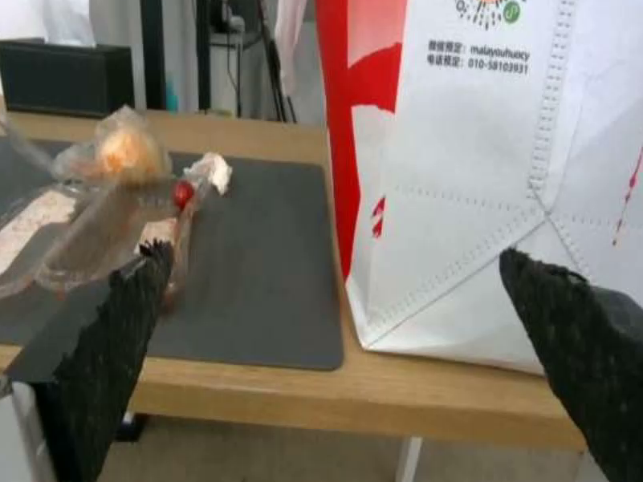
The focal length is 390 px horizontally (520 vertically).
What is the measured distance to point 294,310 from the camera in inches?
13.15

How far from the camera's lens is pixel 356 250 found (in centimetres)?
29.8

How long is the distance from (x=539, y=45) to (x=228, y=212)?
0.33 meters

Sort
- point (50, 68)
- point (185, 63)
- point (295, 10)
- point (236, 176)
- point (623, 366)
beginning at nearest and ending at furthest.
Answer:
point (623, 366) → point (295, 10) → point (236, 176) → point (50, 68) → point (185, 63)

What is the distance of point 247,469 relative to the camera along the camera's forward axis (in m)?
1.11

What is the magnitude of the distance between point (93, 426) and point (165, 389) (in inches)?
7.88

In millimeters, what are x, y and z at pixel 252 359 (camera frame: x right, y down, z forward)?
(-51, 66, 284)

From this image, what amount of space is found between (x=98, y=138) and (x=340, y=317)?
1.145 ft

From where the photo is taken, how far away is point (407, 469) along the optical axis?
110.8cm

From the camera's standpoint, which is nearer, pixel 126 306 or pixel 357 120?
pixel 126 306

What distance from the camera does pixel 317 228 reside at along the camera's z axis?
0.46 metres

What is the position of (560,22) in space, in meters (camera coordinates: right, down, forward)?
(0.137, -0.094, 0.231)

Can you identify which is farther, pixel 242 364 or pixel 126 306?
pixel 242 364

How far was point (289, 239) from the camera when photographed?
1.412 ft

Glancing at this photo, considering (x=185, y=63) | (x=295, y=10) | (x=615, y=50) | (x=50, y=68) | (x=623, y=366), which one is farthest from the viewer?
(x=185, y=63)

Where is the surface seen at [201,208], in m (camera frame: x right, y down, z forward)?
(-0.143, -0.029, 0.457)

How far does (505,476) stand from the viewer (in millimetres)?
1231

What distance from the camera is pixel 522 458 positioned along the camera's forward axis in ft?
4.23

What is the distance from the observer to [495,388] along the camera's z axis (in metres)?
0.28

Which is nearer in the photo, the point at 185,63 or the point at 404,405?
the point at 404,405

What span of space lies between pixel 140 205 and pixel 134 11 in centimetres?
70.8

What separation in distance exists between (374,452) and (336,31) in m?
1.14

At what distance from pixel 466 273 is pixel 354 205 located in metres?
0.09
